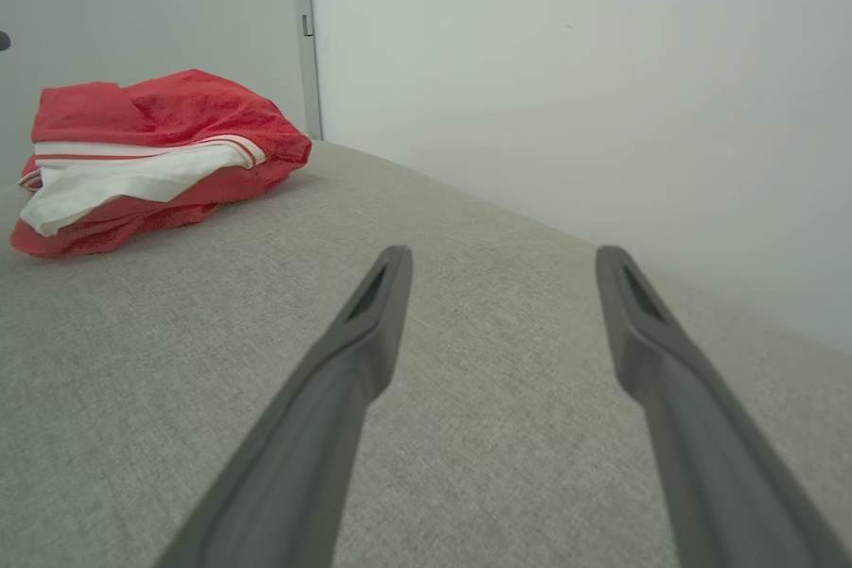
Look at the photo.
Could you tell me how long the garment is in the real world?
approx. 220 mm
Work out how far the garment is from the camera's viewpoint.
approx. 368 mm
